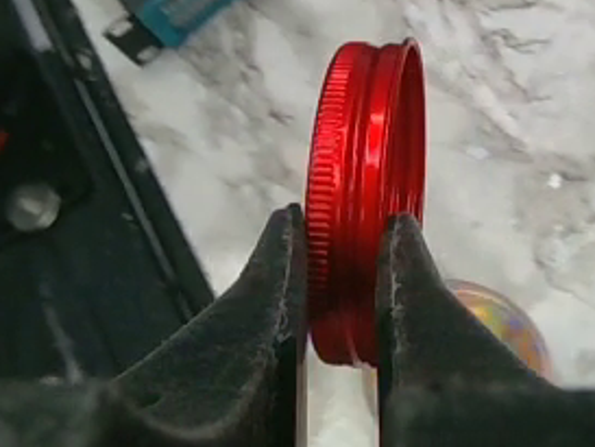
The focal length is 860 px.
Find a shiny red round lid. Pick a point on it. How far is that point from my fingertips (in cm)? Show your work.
Where the fingertips would meet: pixel (361, 234), depth ≈ 14.9 cm
Shiny red round lid: pixel (367, 179), depth ≈ 13.7 cm
Forward = object depth - fingertip depth = 13.7 - 14.9 = -1.2 cm
Right of the fingertips ≈ 0.1 cm
Down from the fingertips ≈ -1.0 cm
Total distance = √(forward² + right² + down²) = √((-1.2)² + 0.1² + (-1.0)²) = 1.6 cm
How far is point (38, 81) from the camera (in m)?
0.513
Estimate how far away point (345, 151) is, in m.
0.137
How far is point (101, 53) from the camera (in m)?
0.519
